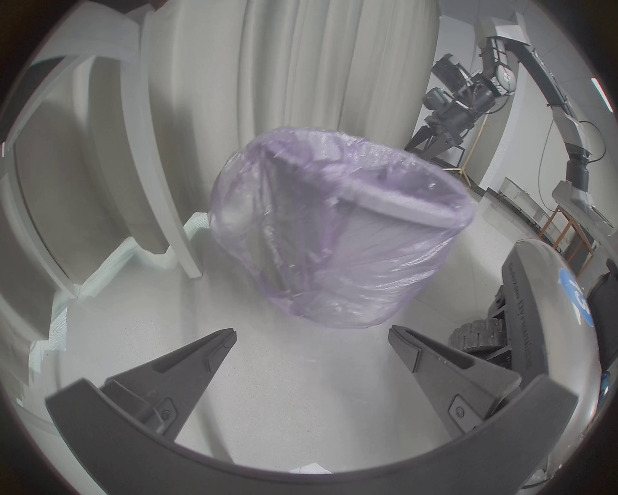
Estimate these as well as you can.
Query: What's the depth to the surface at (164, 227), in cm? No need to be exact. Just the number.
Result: 19
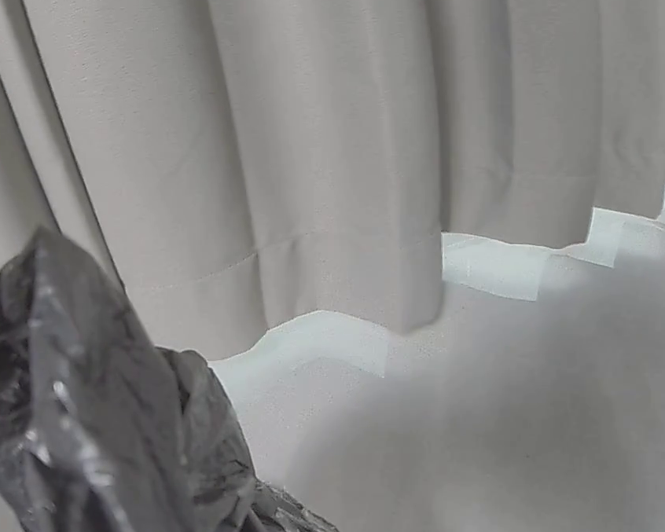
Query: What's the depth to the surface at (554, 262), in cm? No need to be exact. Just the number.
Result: 50
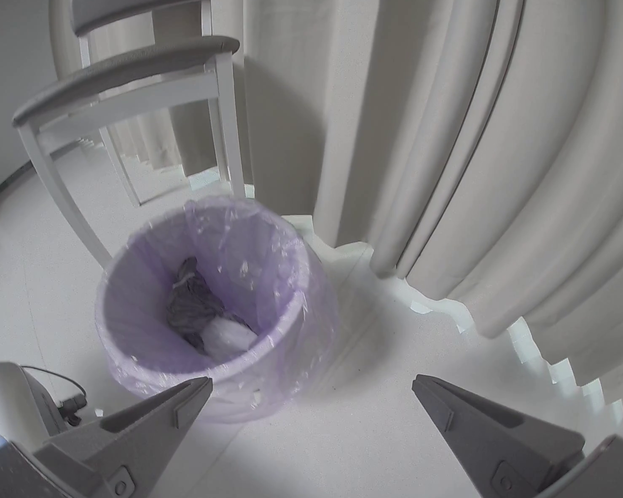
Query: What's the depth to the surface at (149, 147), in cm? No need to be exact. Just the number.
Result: 73
